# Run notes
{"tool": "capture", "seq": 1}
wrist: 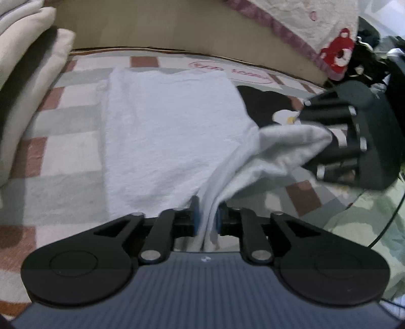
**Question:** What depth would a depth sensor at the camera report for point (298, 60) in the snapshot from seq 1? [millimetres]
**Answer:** 601 millimetres

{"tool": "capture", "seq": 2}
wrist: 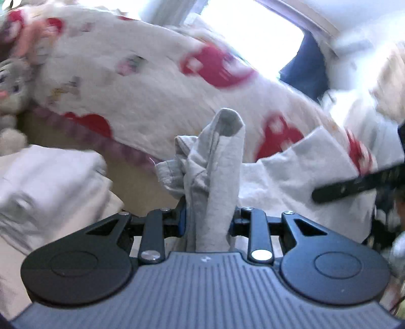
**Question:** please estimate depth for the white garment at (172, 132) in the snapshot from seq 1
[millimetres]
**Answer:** 250 millimetres

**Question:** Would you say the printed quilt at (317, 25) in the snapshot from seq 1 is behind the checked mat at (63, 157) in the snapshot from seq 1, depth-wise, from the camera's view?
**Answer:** yes

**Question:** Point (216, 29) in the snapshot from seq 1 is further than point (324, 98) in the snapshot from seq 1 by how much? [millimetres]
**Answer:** 272 millimetres

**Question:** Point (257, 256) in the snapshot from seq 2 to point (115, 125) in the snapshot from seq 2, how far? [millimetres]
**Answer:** 490 millimetres

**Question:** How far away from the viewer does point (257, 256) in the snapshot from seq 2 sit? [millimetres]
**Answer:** 60 millimetres

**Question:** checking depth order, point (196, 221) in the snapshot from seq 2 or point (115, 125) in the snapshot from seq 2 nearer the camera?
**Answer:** point (196, 221) in the snapshot from seq 2

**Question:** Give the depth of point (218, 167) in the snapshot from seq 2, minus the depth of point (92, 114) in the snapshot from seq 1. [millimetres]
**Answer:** -135 millimetres

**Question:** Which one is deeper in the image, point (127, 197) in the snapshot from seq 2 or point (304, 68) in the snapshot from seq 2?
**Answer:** point (304, 68) in the snapshot from seq 2

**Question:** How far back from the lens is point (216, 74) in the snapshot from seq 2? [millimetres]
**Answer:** 480 millimetres

